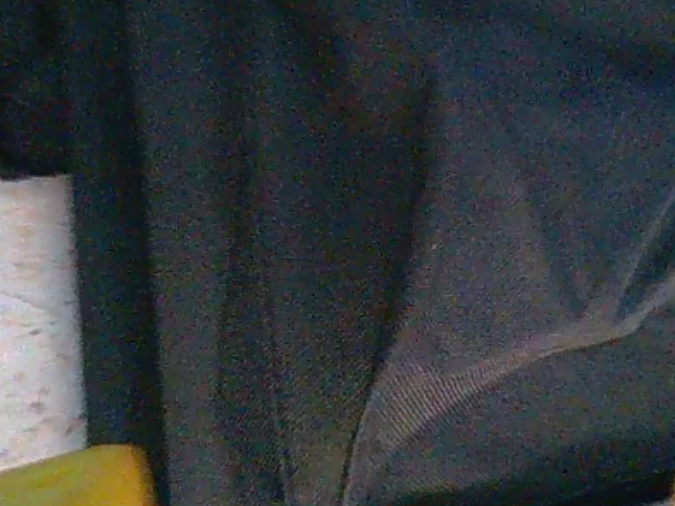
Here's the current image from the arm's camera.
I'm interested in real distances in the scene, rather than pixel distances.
| pixel <512, 31> to pixel <584, 351> straight line | 10.3 centimeters |
| camera range to pixel <45, 57> | 20.1 centimeters |
| camera range to pixel <403, 40> | 18.6 centimeters |
| measured distance pixel <78, 209> to pixel <45, 57> | 4.7 centimeters |
| camera depth of pixel <78, 209> | 19.3 centimeters |
| camera depth of pixel <584, 351> | 20.7 centimeters |
